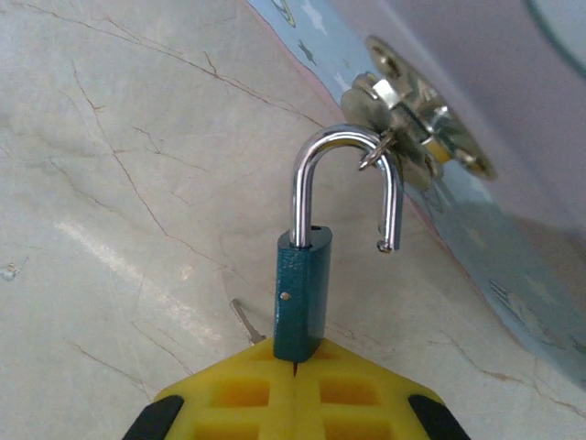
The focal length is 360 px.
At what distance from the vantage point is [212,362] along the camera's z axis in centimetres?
11.6

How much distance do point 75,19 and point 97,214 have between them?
0.197 ft

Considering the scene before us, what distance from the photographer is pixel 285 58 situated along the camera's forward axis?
106 mm

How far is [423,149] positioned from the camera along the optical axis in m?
0.062

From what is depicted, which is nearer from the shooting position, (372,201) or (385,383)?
(385,383)

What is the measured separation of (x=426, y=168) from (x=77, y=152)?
104 mm

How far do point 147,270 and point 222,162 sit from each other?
42 millimetres

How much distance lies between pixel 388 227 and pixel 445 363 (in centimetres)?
6.3

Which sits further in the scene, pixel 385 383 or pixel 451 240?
pixel 451 240

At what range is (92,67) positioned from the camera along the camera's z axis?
11.0cm

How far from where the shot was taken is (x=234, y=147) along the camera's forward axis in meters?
0.109

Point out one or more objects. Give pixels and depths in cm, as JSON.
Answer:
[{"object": "padlock", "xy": [298, 286], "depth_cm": 7.0}, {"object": "brass-coloured latch", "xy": [417, 110], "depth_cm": 5.6}, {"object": "marbled table", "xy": [110, 183], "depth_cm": 11.3}]

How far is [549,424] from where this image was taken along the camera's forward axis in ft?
0.360

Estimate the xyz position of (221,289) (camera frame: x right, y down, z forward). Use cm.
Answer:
(-2.1, 2.1, 11.3)

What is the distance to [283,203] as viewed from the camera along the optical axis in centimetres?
11.0

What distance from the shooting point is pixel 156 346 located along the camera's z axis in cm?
11.6

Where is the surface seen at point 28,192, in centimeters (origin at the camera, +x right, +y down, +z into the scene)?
(-8.4, -0.9, 11.5)
